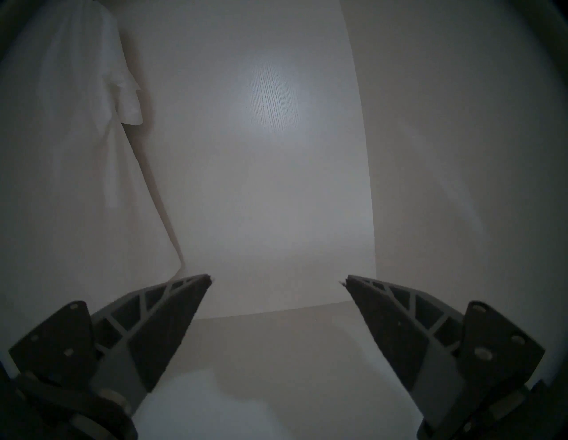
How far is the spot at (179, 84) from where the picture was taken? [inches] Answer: I'd estimate 17.2 inches.
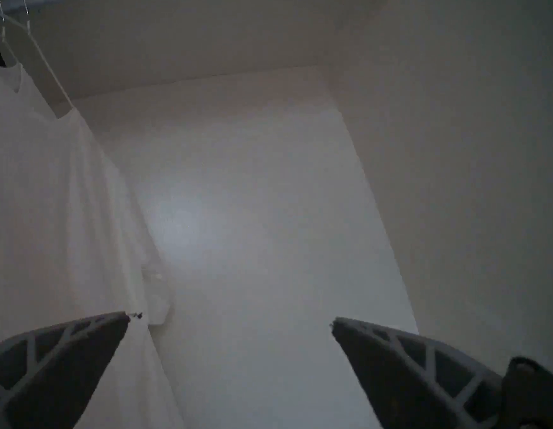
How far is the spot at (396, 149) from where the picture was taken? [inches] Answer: I'd estimate 24.0 inches.
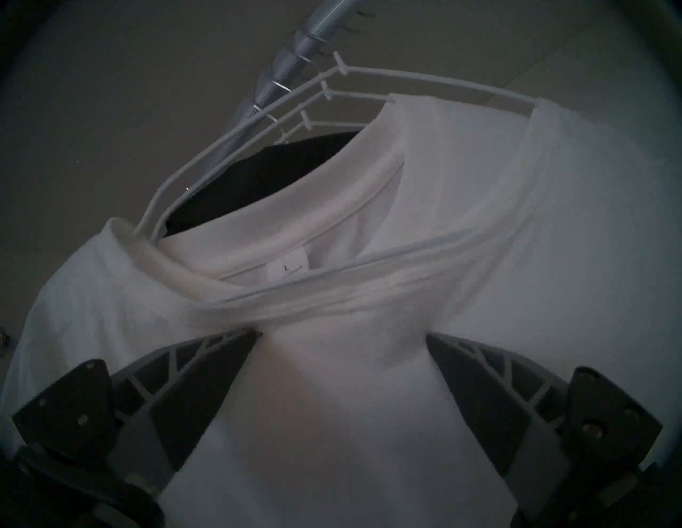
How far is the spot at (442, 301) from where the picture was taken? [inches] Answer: I'd estimate 4.7 inches.
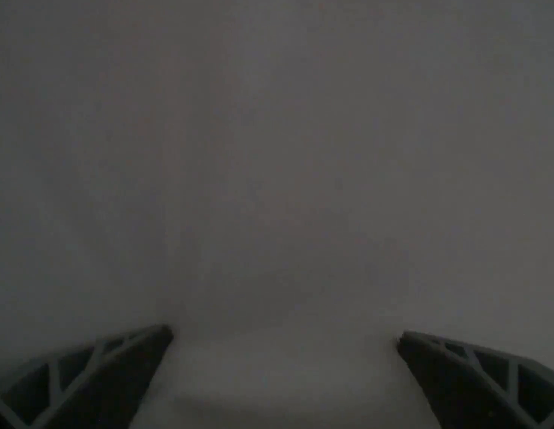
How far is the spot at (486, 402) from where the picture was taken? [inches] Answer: I'd estimate 2.8 inches.
